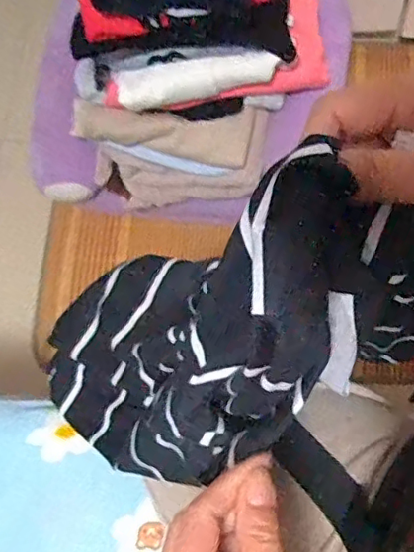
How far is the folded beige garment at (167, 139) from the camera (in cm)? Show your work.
Edges: (72, 133), (265, 141)
Physical span ≈ 32.8 cm
Apparent span = √((265 - 72)² + (141 - 133)²) = 193 px
Focal length ≈ 580 px
Depth = focal length × physical span / apparent span = 580 × 32.8 / 193 = 98.6 cm
